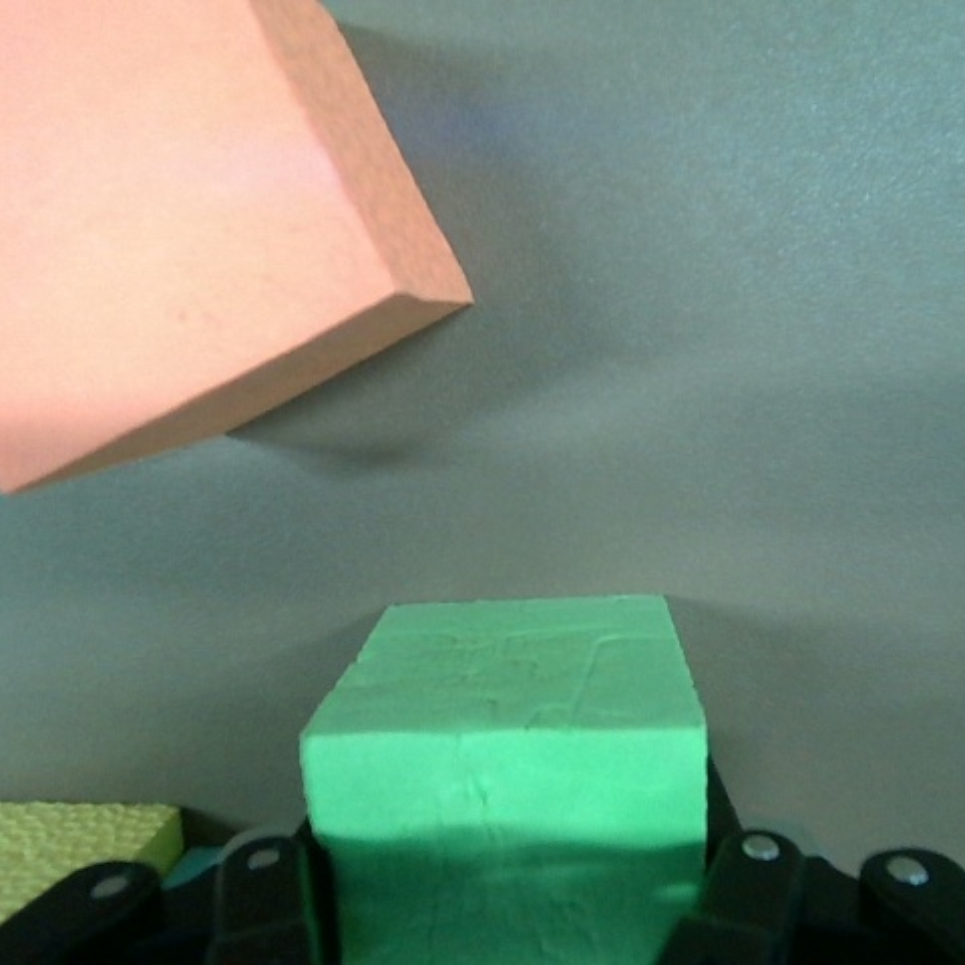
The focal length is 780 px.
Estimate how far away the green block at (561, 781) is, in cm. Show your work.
Actual size ≈ 5.6 cm
Endpoints: (304, 781), (704, 781)
Apparent size = 704 − 304 = 400 px
Depth = focal length × actual size ÷ apparent size = 780 × 5.6 ÷ 400 = 10.9 cm
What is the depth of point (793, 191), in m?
0.150
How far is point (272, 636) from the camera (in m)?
0.171
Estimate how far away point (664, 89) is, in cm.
14.7
